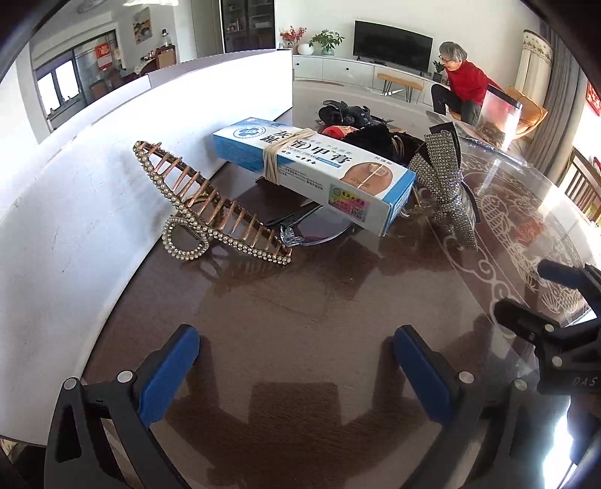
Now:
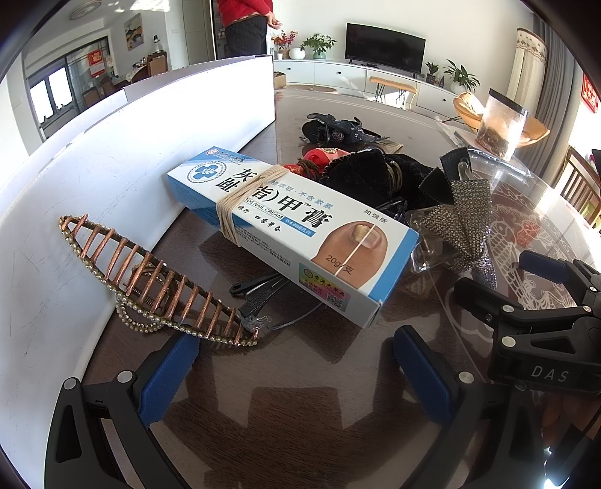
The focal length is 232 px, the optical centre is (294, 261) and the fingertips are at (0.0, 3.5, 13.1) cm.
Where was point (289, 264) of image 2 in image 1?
[321, 188]
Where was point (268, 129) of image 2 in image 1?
[287, 114]
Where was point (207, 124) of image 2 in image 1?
[241, 102]
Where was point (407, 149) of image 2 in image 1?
[409, 133]
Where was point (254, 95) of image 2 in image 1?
[276, 83]
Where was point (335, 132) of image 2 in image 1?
[347, 116]
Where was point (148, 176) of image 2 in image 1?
[195, 135]
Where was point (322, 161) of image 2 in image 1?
[338, 135]
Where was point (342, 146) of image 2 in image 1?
[353, 126]
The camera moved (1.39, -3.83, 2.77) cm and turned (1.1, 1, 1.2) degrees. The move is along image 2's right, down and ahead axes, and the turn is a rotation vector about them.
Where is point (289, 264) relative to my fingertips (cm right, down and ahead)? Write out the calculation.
Same point in image 1: (321, 188)
Lens distortion: small
With the camera's turn undone = (321, 188) rotated by (-1.1, -1, -1.2) degrees = (315, 192)
Shift in y = 192 - 264 = -72 px
Pixels from centre = 192 - 261 = -69 px
Depth = (focal length * move down - pixels from centre * move ahead) / shift = (232 * (-3.83) - (-69) * 2.77) / (-72) = (-888.56 - (-191.13)) / (-72) = -697.43 / (-72) = 9.7 cm
Right of the camera = (x - centre x) * depth / focal length = (289 - 294) * 9.7 / 232 = -0.2 cm
Down from the camera = (y - centre y) * depth / focal length = (264 - 261) * 9.7 / 232 = 0.1 cm
Offset = (right, down, depth) - fingertips = (-0.2, 0.1, 9.7) - (0.0, 3.5, 13.1) = (-0.2, -3.4, -3.4) cm
Between the fingers? no
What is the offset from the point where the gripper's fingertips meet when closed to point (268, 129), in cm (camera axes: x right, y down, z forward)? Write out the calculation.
Same point in image 1: (287, 114)
Lens distortion: too large to triangulate
Depth ≈ 27.0 cm
Right of the camera ≈ -3.5 cm
Down from the camera ≈ -17.4 cm
Offset = (right, down, depth) - fingertips = (-3.5, -17.4, 27.0) - (0.0, 3.5, 13.1) = (-3.5, -20.9, 13.9) cm
Between the fingers? no
